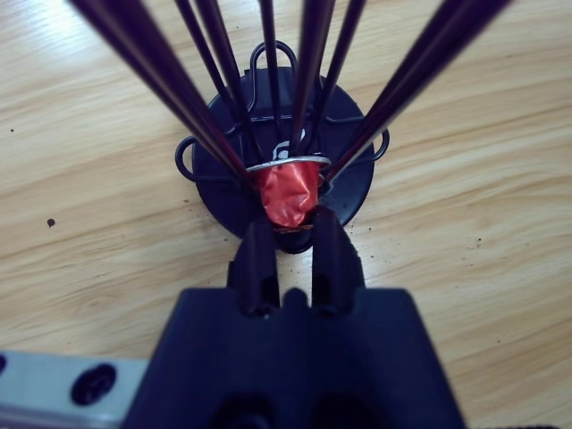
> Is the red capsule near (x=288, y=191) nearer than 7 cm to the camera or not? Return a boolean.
False
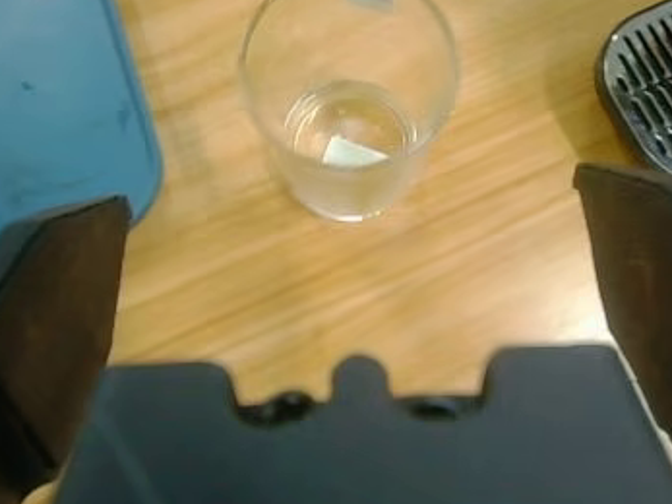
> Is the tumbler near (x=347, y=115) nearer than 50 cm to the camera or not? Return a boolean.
True
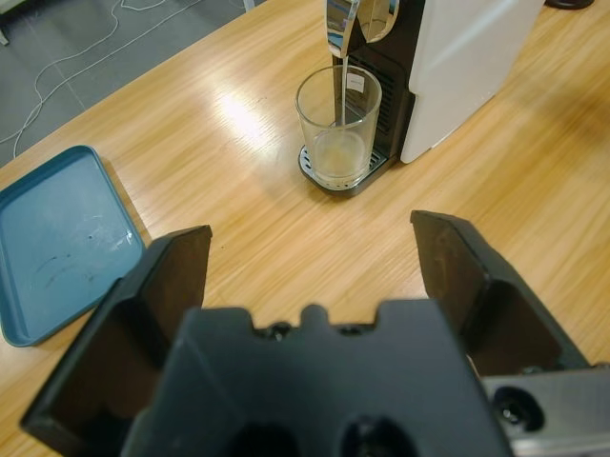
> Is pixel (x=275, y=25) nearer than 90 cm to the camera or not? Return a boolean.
True
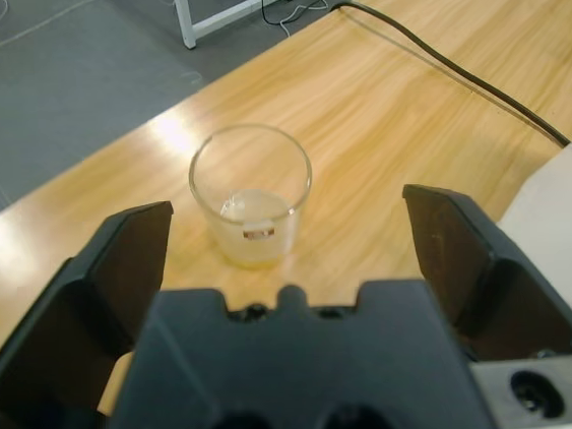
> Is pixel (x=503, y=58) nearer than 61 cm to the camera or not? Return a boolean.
True
